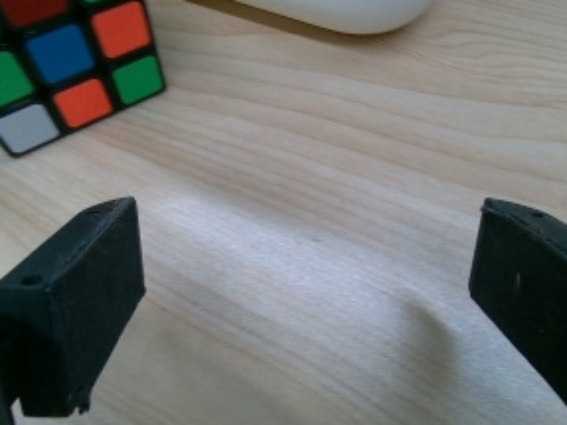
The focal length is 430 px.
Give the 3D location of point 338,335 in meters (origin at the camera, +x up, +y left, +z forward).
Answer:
(-0.031, -0.014, 0.111)

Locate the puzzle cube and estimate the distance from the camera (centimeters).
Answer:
(34, 44), 11.1 centimeters

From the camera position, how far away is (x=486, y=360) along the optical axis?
0.109 m

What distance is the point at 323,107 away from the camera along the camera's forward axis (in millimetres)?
150

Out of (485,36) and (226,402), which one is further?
(485,36)

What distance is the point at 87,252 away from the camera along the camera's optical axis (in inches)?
2.81

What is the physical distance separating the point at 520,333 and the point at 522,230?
0.019 meters

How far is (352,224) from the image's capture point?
12.7cm

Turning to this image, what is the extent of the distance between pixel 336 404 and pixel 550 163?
0.104 m

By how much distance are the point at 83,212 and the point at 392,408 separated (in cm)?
8.2

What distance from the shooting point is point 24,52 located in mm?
110

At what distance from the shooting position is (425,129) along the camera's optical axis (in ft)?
0.481

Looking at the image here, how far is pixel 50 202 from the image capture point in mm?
127

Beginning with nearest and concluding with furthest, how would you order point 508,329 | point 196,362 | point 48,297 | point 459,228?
point 48,297 → point 508,329 → point 196,362 → point 459,228

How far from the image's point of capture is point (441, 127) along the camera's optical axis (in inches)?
5.81

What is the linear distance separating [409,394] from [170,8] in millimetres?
166

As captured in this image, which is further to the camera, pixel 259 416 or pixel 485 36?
pixel 485 36

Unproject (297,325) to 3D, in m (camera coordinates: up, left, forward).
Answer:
(-0.029, -0.004, 0.111)
